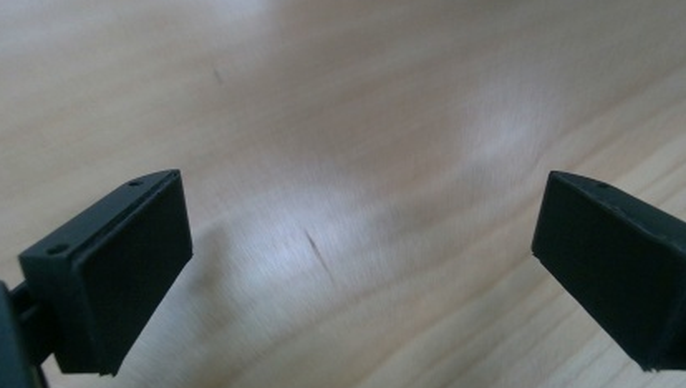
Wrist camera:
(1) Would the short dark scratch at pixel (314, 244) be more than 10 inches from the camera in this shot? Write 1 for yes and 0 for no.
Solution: 0
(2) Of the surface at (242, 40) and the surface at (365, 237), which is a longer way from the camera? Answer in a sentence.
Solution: Of the two, the surface at (242, 40) and the surface at (365, 237), the farther is the surface at (242, 40).
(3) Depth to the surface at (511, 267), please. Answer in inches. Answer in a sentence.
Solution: The distance from the camera to the surface at (511, 267) comes out to 4.4 inches.
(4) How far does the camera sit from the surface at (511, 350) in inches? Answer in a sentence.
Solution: The distance from the camera to the surface at (511, 350) comes out to 4.1 inches.
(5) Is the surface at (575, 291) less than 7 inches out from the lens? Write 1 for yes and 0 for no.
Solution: 1
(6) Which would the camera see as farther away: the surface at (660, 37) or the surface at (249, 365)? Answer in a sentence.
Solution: Ranking the surface at (660, 37) and the surface at (249, 365) by depth, the farther comes out as the surface at (660, 37).
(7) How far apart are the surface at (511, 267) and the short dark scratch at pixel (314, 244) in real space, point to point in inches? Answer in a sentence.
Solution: The surface at (511, 267) and the short dark scratch at pixel (314, 244) sit about 2.4 inches from each other.
